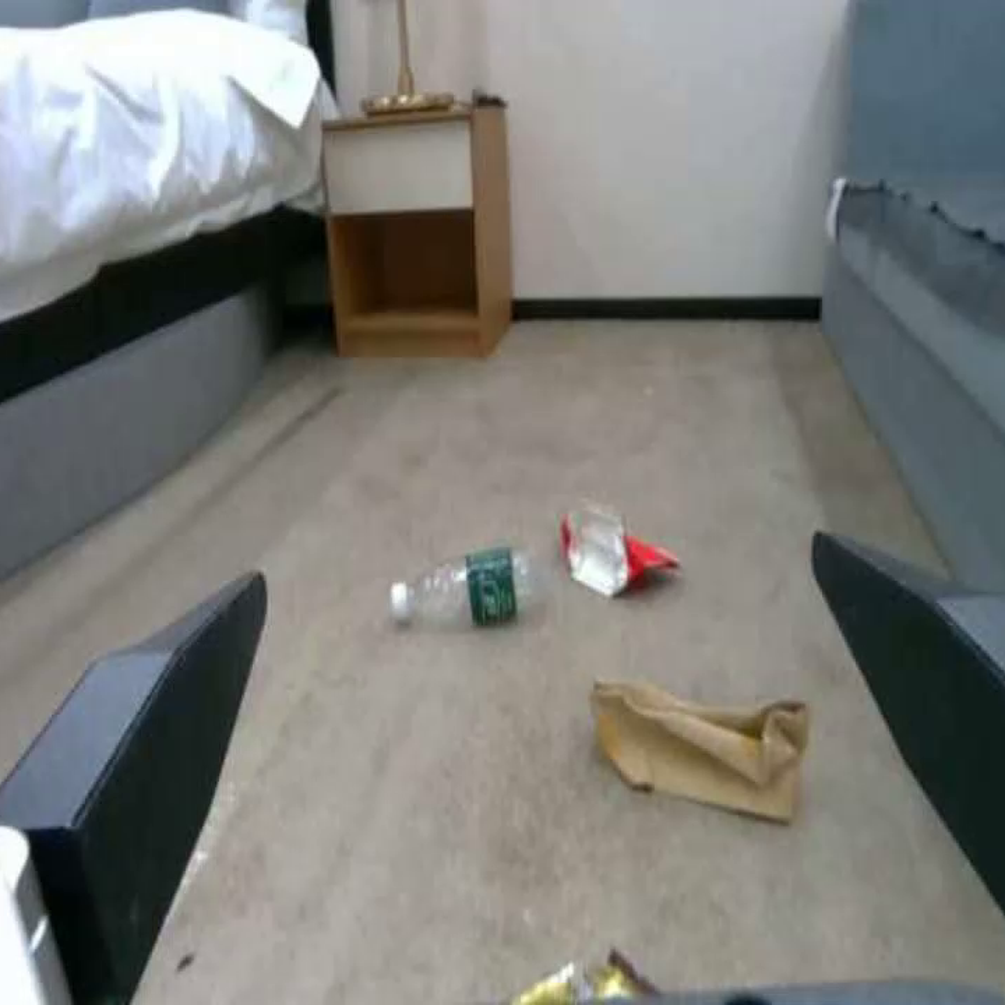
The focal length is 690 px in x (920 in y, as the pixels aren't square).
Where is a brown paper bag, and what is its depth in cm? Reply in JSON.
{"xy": [732, 758], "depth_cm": 57.3}
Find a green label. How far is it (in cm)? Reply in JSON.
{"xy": [489, 567], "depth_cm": 80.2}
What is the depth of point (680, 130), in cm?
175.1
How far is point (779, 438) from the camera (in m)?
1.210
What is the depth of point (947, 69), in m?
1.428
